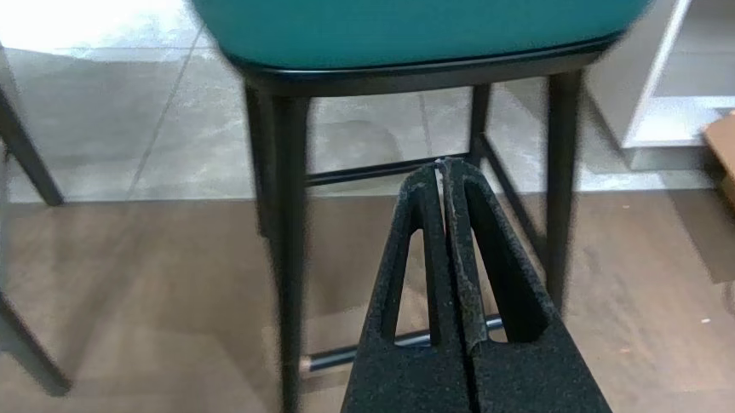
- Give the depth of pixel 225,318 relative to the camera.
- 0.895 metres
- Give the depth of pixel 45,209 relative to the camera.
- 1.074 metres
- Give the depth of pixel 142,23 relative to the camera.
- 1.585 metres
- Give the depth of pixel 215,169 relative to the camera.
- 1.148 metres
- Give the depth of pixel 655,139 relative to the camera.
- 1.016 metres
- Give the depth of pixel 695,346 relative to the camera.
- 0.833 metres
